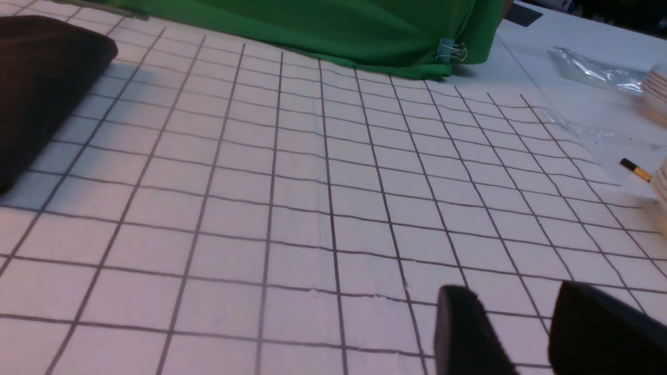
Q1. ok so point (502, 87) and point (52, 215), which one is further away from the camera in this shot
A1. point (502, 87)

Q2. How much distance separates the camera from the pencil? Don't guess: give None if it isn't shown.
A2. 0.542 meters

Q3. In terms of distance from the camera, by what margin does point (337, 298) exceed point (24, 313)?
A3. 0.059 meters

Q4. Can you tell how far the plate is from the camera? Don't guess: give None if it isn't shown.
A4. None

